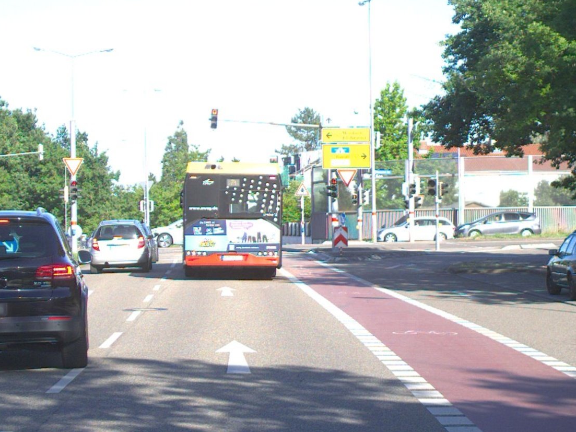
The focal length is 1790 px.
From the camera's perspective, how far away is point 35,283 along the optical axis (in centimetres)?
1738

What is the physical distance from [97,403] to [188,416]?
4.04 feet

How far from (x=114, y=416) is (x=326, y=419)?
1688 mm

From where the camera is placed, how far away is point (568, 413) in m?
14.5

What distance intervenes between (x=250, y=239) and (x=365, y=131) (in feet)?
94.5

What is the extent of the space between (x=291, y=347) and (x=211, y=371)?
137 inches

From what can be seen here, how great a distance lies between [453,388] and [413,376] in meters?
1.26

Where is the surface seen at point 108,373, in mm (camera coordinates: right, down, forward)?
(-1811, 1579, 18005)

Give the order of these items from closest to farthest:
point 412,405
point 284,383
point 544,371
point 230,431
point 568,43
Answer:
point 230,431 → point 412,405 → point 284,383 → point 544,371 → point 568,43

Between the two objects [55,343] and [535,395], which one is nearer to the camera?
[535,395]

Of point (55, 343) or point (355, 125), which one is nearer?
point (55, 343)

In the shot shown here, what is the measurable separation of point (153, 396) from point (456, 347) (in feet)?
22.3

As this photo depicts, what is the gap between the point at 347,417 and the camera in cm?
1443

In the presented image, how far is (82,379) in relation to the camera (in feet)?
57.1

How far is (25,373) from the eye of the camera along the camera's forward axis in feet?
60.1

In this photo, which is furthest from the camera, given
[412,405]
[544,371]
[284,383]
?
[544,371]

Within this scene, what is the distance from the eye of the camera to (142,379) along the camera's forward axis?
56.9 ft

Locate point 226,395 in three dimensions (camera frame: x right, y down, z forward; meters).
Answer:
(-0.54, 1.58, 15.82)

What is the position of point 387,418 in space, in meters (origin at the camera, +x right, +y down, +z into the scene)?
(0.79, 1.59, 14.11)

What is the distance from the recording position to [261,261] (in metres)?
45.5

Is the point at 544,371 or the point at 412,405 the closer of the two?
the point at 412,405

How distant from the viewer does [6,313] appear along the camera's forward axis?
1738 centimetres

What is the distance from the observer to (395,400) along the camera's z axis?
15.6 meters
